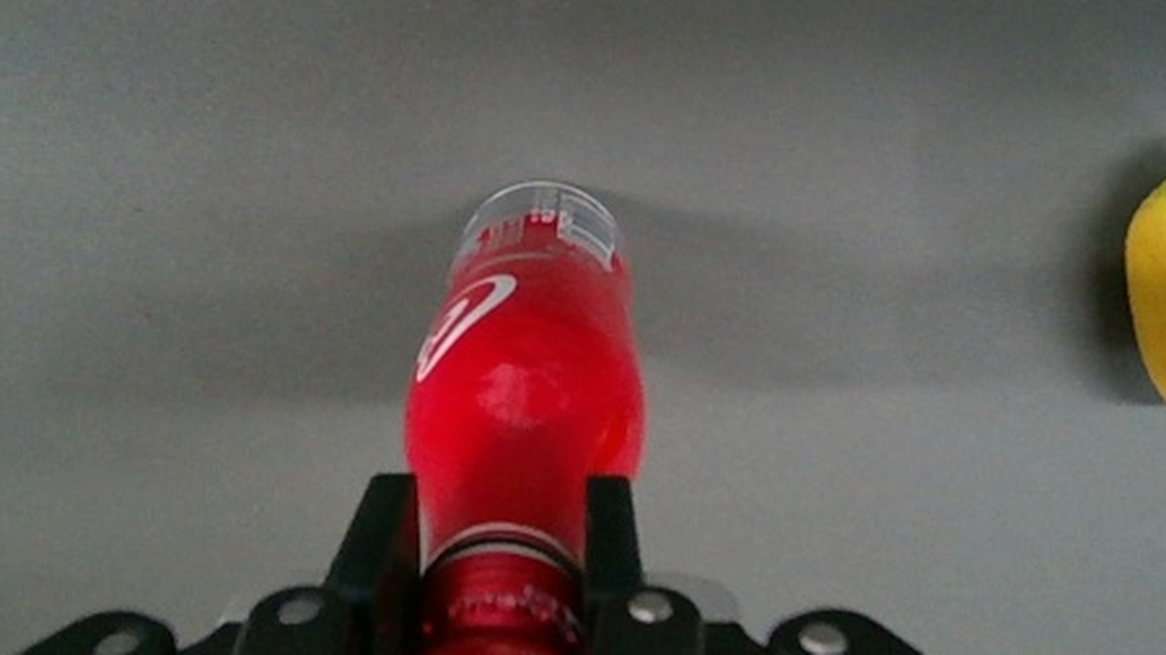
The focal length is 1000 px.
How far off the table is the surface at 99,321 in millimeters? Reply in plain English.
Its height is 0 mm.
